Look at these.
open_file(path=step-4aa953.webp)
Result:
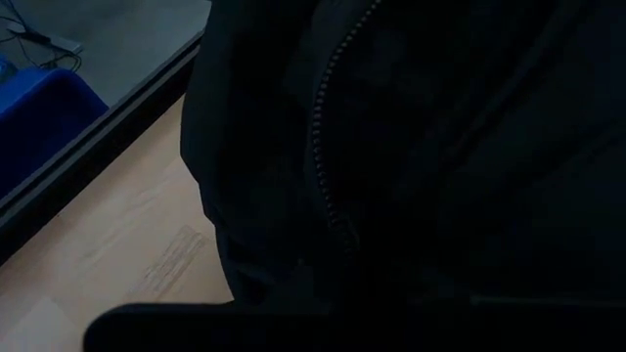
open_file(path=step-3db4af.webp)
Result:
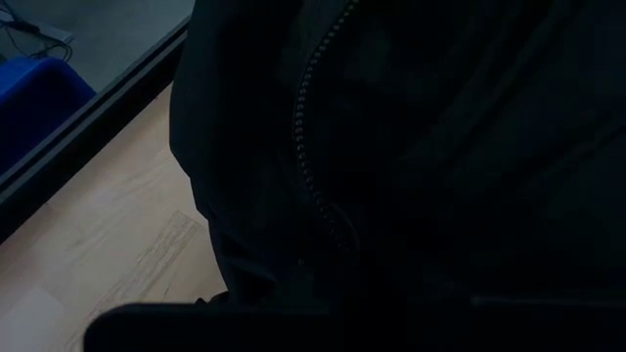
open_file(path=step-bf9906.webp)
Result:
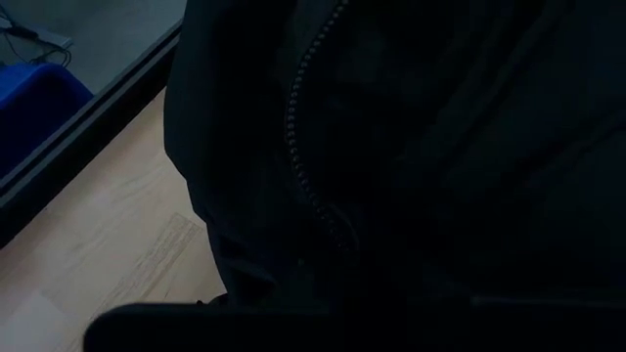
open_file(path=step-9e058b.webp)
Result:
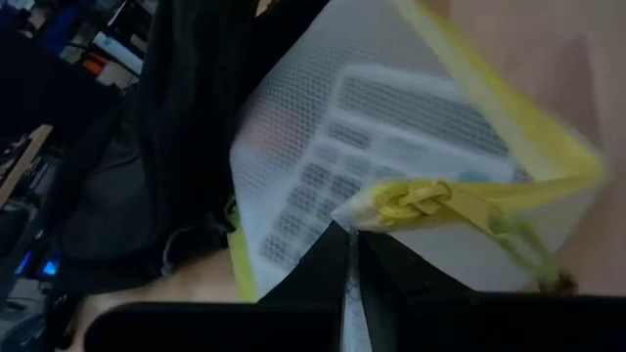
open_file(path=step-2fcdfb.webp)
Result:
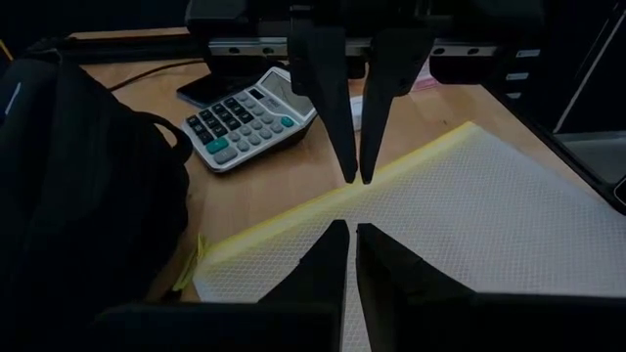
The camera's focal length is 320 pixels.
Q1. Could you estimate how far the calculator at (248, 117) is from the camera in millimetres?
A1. 366mm

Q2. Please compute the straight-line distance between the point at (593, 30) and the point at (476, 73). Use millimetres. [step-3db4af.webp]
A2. 41mm

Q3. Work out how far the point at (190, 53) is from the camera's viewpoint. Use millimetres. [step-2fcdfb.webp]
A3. 549mm

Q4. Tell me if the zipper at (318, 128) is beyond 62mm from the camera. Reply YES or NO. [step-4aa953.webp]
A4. YES

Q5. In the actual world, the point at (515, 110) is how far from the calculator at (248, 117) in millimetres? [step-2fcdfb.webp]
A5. 349mm

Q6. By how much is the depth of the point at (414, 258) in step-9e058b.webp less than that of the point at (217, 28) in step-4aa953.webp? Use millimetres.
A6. 50mm

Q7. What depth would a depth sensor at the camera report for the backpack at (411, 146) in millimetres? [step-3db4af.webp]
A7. 129mm

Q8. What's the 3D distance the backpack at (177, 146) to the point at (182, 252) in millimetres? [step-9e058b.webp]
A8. 131mm

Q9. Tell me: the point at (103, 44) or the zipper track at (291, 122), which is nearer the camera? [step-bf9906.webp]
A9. The zipper track at (291, 122)

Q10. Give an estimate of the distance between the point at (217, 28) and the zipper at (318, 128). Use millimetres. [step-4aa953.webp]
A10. 60mm

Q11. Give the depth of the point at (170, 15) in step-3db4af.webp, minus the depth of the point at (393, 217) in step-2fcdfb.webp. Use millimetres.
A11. 1548mm

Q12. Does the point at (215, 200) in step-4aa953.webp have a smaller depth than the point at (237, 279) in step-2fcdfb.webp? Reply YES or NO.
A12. YES

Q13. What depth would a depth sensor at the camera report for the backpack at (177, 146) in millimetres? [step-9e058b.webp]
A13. 304mm

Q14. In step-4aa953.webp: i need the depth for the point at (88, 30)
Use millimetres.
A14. 1949mm

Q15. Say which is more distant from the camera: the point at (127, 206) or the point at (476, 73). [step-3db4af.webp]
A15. The point at (127, 206)

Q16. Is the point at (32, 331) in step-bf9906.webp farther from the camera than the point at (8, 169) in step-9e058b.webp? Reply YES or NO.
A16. NO

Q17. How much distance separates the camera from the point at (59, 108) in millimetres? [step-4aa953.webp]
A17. 932mm

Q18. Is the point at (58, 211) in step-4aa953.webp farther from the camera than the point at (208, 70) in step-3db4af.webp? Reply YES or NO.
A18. YES

